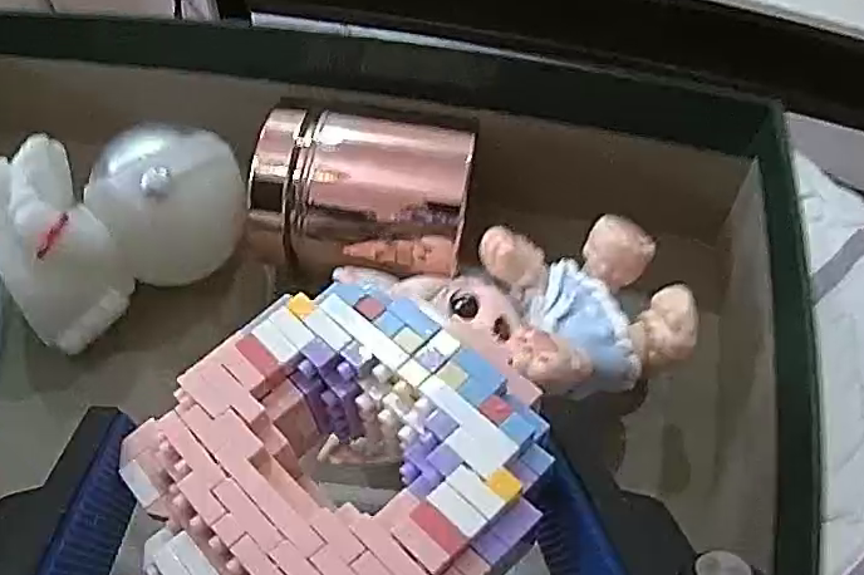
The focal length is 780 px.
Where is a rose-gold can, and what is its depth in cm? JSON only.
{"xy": [342, 188], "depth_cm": 17.9}
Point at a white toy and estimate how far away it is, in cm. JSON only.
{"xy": [57, 256], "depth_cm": 17.6}
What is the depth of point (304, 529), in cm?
9.2
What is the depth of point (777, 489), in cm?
12.4
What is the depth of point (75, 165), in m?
0.244
